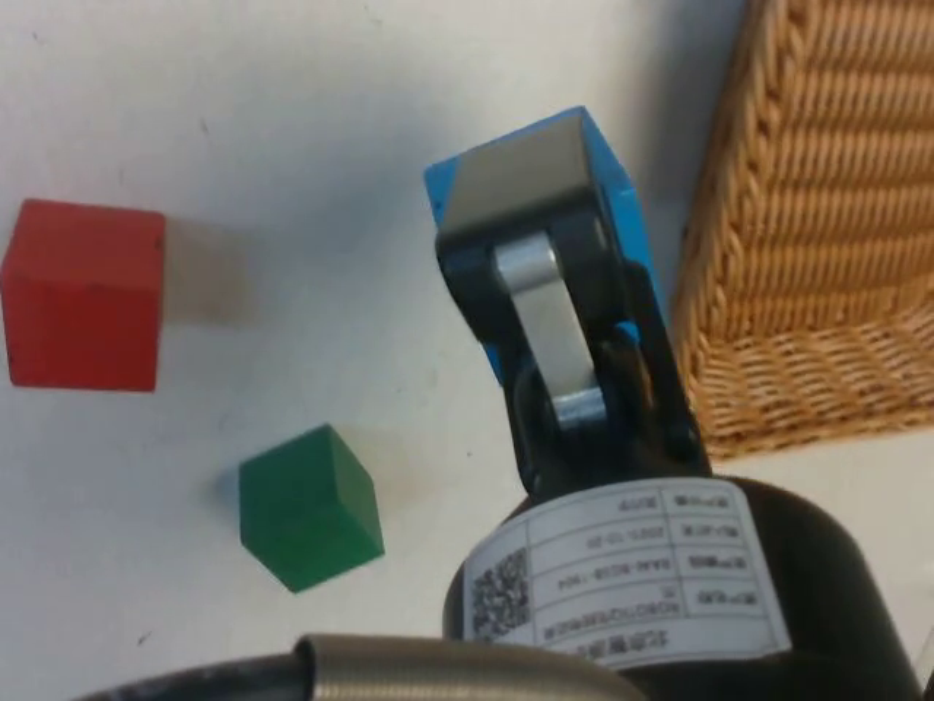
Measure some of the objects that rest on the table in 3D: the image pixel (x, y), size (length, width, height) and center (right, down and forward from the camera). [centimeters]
1. green block: [310, 508]; [5.2, 4.6, 5.0]; [-7.4, 7.3, 42.5] cm

